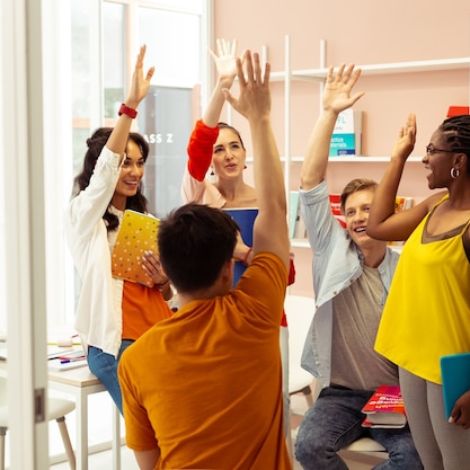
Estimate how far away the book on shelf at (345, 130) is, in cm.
425.0
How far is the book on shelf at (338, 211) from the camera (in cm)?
423.0
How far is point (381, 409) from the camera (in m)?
2.795
